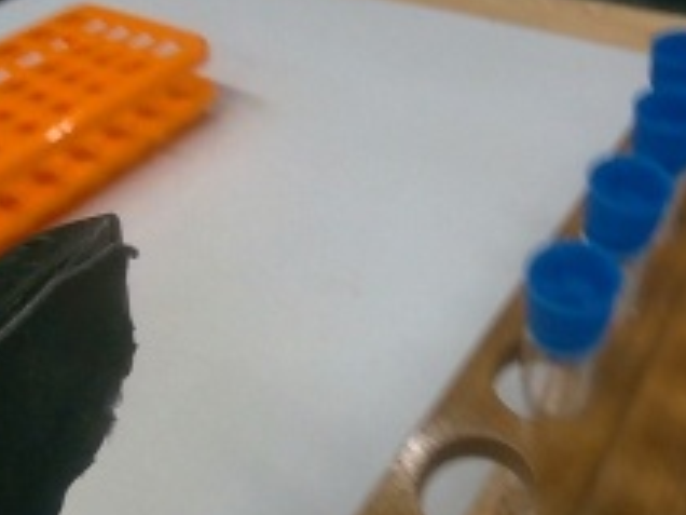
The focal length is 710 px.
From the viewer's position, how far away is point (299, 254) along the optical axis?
0.320 meters

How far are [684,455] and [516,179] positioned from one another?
16.0cm

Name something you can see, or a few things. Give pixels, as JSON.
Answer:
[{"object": "wooden rack", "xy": [606, 377]}]

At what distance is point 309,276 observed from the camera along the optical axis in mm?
309

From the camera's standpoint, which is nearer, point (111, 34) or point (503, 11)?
point (111, 34)

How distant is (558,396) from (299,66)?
0.350 m

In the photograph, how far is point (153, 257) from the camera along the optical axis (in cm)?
33.3

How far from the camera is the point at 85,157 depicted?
361 millimetres

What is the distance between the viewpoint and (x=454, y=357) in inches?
10.49

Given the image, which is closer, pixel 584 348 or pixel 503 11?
pixel 584 348

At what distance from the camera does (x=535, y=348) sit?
0.427 ft

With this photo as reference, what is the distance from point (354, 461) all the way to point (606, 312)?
144mm

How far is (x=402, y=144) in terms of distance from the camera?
372 millimetres

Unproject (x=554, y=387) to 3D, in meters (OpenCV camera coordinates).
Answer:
(0.042, 0.025, 0.138)

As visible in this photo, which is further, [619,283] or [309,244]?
[309,244]

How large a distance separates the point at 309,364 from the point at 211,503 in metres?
0.061

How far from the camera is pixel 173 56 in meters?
0.378

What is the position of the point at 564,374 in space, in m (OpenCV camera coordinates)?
(0.042, 0.022, 0.133)
